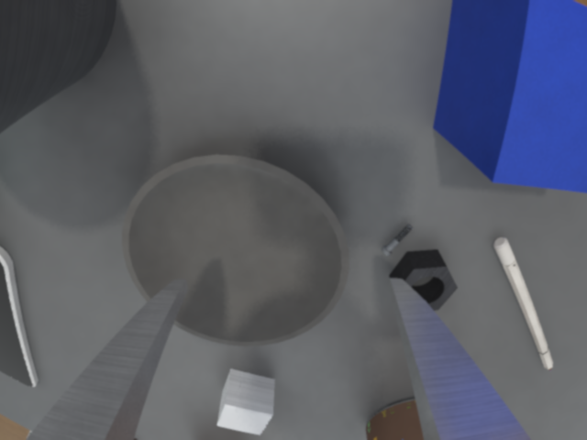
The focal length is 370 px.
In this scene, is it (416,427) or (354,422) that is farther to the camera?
(354,422)

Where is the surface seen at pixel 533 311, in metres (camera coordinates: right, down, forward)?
(0.131, 0.051, 0.168)

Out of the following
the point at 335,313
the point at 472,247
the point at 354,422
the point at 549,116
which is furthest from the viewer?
the point at 354,422

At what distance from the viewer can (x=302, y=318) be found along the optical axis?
0.155 metres

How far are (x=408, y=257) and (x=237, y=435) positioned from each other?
7.80 inches

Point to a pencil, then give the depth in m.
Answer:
(523, 298), 0.163 m

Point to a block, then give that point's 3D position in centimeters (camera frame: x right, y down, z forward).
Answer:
[545,93], at (6.1, -3.2, 7.2)

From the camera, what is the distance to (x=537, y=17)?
0.207 feet

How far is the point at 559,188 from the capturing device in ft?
0.276

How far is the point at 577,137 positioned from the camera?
7.6cm

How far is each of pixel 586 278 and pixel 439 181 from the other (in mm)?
125

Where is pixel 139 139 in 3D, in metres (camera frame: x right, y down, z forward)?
(-0.061, -0.031, 0.135)

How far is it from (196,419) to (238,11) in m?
0.254

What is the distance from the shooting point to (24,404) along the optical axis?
0.259 meters

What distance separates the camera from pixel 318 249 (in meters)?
0.146

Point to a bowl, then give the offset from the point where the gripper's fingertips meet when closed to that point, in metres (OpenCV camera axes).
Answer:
[237, 248], offset (-0.021, -0.007, 0.044)

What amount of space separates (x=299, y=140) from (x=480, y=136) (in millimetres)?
66

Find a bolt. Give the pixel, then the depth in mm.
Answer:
[396, 240], 151 mm

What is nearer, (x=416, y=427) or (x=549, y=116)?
(x=549, y=116)

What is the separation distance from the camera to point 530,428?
0.845 ft

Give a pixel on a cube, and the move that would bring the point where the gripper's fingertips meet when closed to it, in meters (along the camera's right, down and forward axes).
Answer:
(247, 401), offset (-0.025, 0.080, 0.074)

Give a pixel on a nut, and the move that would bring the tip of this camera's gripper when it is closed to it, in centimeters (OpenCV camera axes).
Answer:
[423, 268], offset (5.6, 0.1, 3.6)

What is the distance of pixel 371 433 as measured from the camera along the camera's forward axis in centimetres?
21.3
